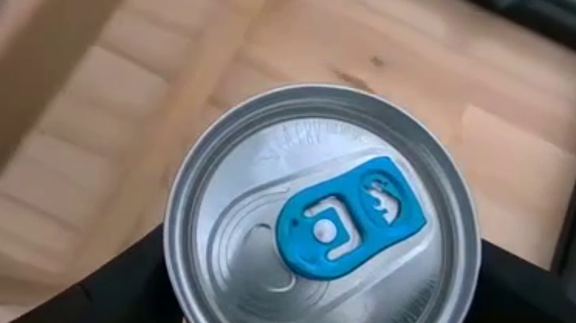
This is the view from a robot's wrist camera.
- Relative to the spot at (418, 317), how far back does the spot at (448, 84) sit?
[A] 0.37 m
[B] 0.22 m
[C] 0.62 m
[D] 0.13 m
- [B] 0.22 m
- How far away does the spot at (149, 99) sit from the point where this was shot?
[A] 0.27 m
[B] 0.55 m
- [A] 0.27 m
- Where along the depth axis is the spot at (347, 122), counting from the camera?
[A] 0.18 m
[B] 0.36 m
[C] 0.09 m
- [C] 0.09 m
- Which sits closer to the camera, the spot at (50, 224) or the spot at (330, 283), in this frame?
[A] the spot at (50, 224)
[B] the spot at (330, 283)
- [B] the spot at (330, 283)
- Can you measure the spot at (149, 99) to the spot at (347, 122)?
[A] 0.93 m
[B] 0.56 m
[C] 0.20 m
[D] 0.34 m
- [C] 0.20 m
- What's the distance to the spot at (188, 224) from the camera position?
[A] 0.04 m
[B] 0.08 m
- [B] 0.08 m
- Can you estimate how far the spot at (448, 84) is from the spot at (330, 283)?
[A] 0.15 m
[B] 0.38 m
[C] 0.24 m
- [C] 0.24 m
